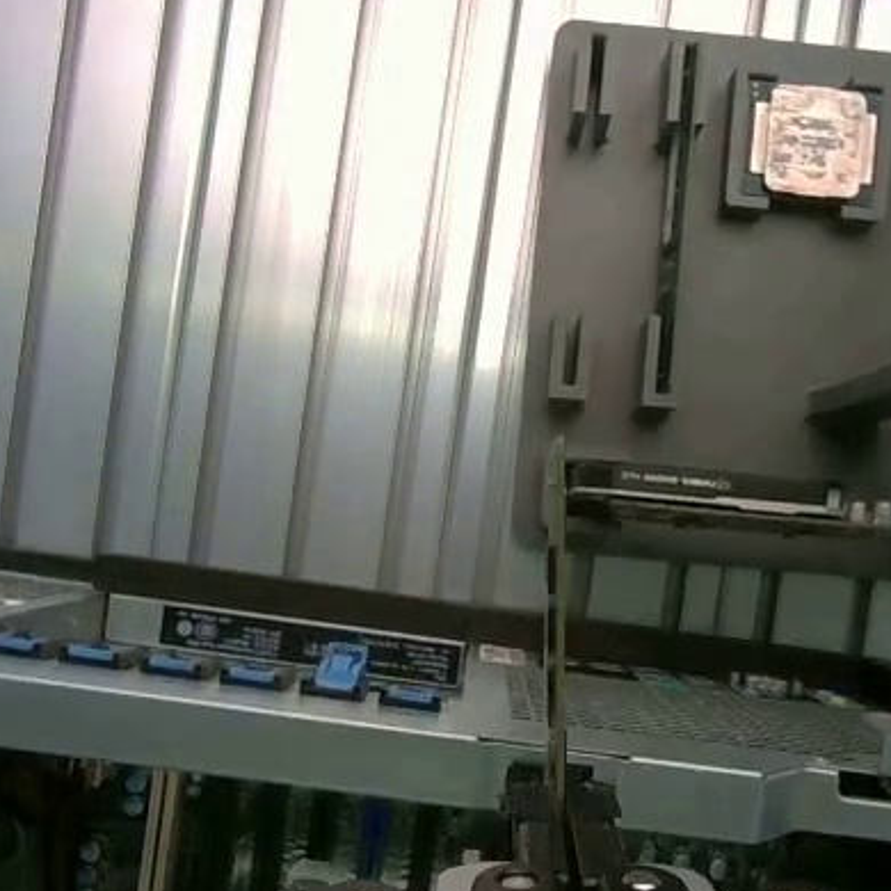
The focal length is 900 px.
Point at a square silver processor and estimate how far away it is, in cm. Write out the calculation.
Position in the image: (814, 145)
Endpoints: (752, 136), (872, 147)
Size in the image = √((872 - 752)² + (147 - 136)²) = 121 px
Physical size ≈ 4.8 cm
Depth = focal length · physical size / size in the image = 900 · 4.8 / 121 = 35.7 cm
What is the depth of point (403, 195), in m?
0.371
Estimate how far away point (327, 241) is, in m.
0.370
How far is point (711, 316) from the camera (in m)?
0.366
